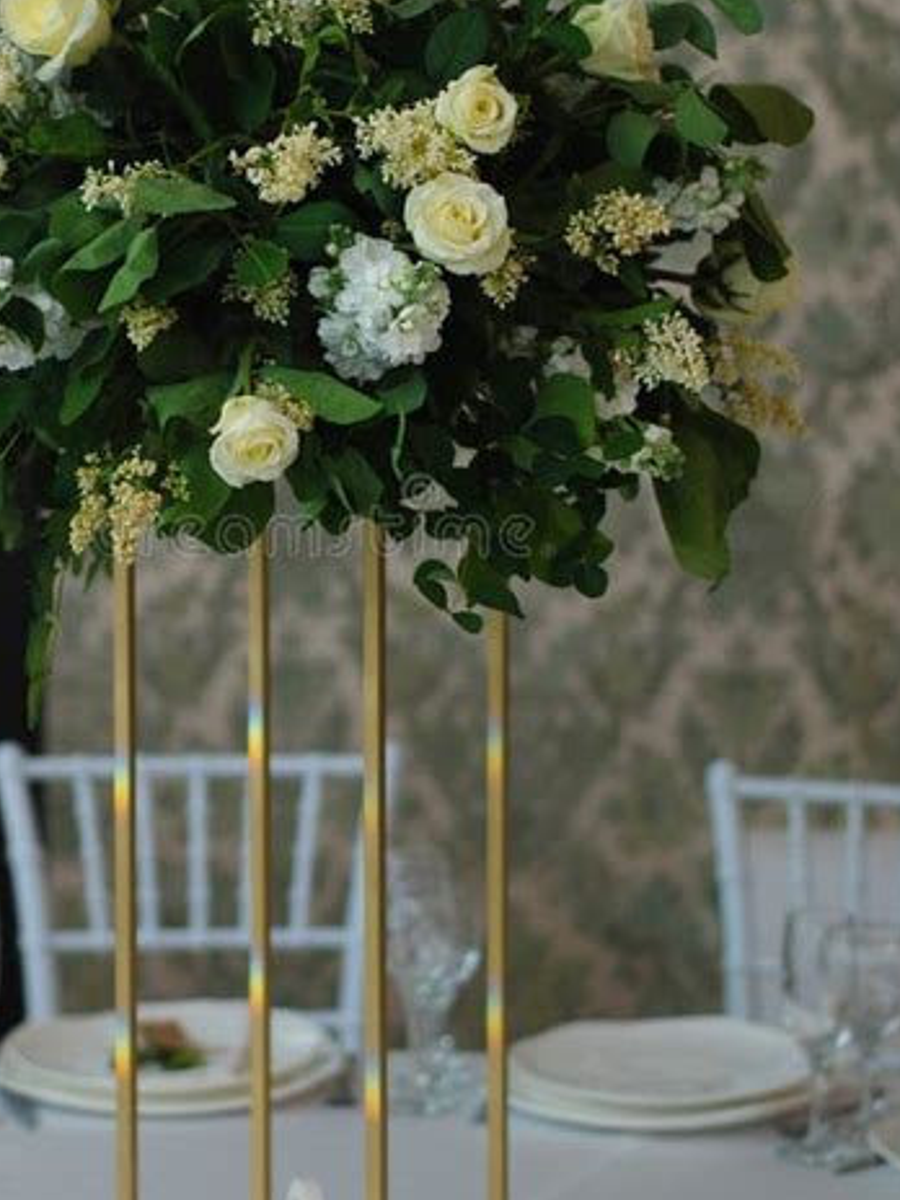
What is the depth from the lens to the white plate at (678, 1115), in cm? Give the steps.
Edge pixels: (510, 1109), (802, 1111)
Physical size across the view ≈ 25.7 cm
Size in the image = √((802 − 510)² + (1111 − 1109)²) = 292 px
Focal length ≈ 2720 px
Distance = focal length × physical size ÷ size in the image = 2720 × 25.7 ÷ 292 = 239.4 cm
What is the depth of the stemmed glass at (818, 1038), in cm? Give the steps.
Edge pixels: (816, 915), (814, 1165)
Physical size across the view ≈ 21.4 cm
Size in the image = √((816 − 814)² + (1165 − 915)²) = 250 px
Distance = focal length × physical size ÷ size in the image = 2720 × 21.4 ÷ 250 = 232.8 cm
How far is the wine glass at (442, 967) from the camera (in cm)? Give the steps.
Edge pixels: (432, 848), (438, 1115)
Physical size across the view ≈ 25.3 cm
Size in the image = √((438 − 432)² + (1115 − 848)²) = 267 px
Distance = focal length × physical size ÷ size in the image = 2720 × 25.3 ÷ 267 = 257.7 cm
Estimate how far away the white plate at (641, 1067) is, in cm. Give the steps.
Edge pixels: (511, 1061), (806, 1061)
Physical size across the view ≈ 27.9 cm
Size in the image = 806 − 511 = 295 px
Distance = focal length × physical size ÷ size in the image = 2720 × 27.9 ÷ 295 = 257.2 cm
